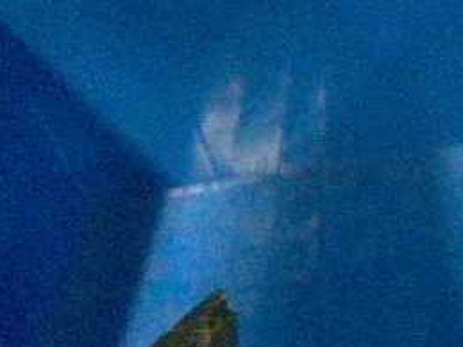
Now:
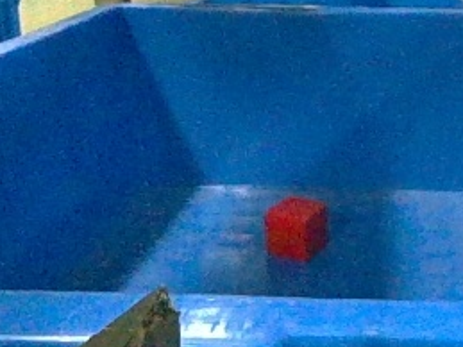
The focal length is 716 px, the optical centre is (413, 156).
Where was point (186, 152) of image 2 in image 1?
[135, 152]
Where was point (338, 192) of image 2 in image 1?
[364, 167]
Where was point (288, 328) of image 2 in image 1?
out of view
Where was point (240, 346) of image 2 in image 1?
out of view
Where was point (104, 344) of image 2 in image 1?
on the gripper
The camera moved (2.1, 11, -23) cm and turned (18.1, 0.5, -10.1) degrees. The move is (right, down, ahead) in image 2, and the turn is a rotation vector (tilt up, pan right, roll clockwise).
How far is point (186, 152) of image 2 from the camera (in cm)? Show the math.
Match in image 1: (135, 152)
Lens distortion: small
Corrected for the turn = (135, 152) rotated by (-18.1, -0.5, 10.1) degrees = (102, 332)
Shift in y = 332 - 152 = 180 px
Pixels from centre = 332 - 156 = 176 px
Depth = (focal length × move down - pixels from centre × move ahead) / shift = (716 × 11 - 176 × (-23)) / 180 = (7876 - (-4048)) / 180 = 11924 / 180 = 66.2 cm
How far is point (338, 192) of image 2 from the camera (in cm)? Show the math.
Match in image 1: (364, 167)
Lens distortion: small
Corrected for the turn = (364, 167) rotated by (-18.1, -0.5, 10.1) degrees = (333, 391)
Shift in y = 391 - 192 = 199 px
Pixels from centre = 391 - 156 = 235 px
Depth = (focal length × move down - pixels from centre × move ahead) / shift = (716 × 11 - 235 × (-23)) / 199 = (7876 - (-5405)) / 199 = 13281 / 199 = 66.7 cm
